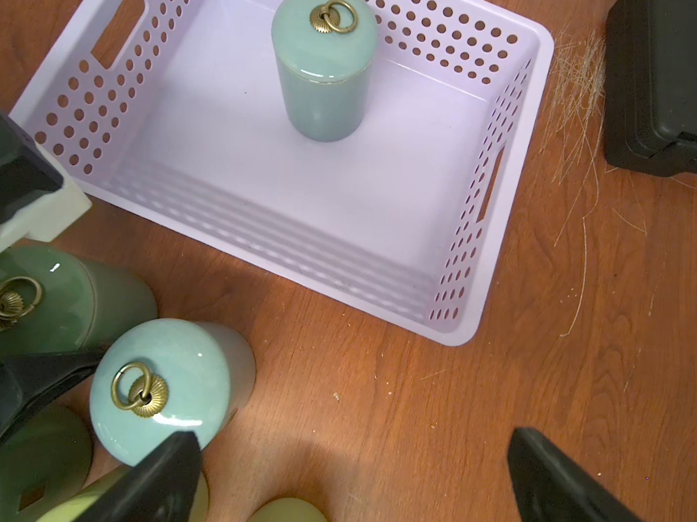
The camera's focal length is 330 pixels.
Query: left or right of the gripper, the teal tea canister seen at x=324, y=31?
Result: left
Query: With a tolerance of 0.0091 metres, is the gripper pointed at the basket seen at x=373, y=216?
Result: no
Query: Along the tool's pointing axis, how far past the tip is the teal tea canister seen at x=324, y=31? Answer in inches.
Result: approximately 8.5 inches
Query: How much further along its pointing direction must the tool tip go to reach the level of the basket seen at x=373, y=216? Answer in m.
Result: approximately 0.234 metres
